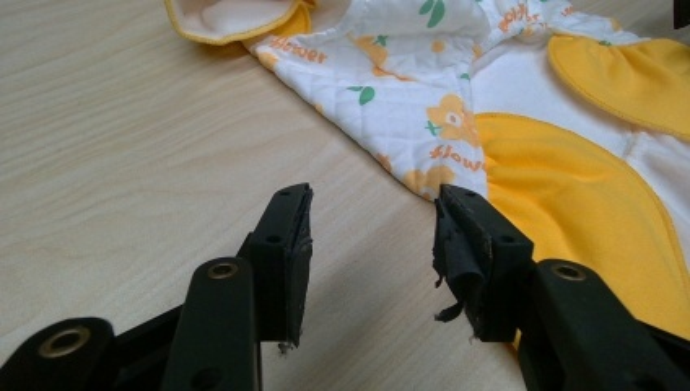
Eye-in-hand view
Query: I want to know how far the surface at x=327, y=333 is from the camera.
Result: It's 0.117 m away.
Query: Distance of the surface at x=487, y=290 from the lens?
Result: The depth is 0.071 m.
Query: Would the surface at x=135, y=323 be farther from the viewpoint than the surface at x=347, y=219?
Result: no
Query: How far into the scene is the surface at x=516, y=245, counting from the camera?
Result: Somewhere near 0.070 m.
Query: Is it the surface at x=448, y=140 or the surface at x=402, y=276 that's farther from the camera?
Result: Looks like the surface at x=448, y=140.
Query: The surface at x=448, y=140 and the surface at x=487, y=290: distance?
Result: About 0.098 m.
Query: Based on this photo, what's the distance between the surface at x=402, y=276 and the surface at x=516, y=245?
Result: About 0.065 m, straight-line.
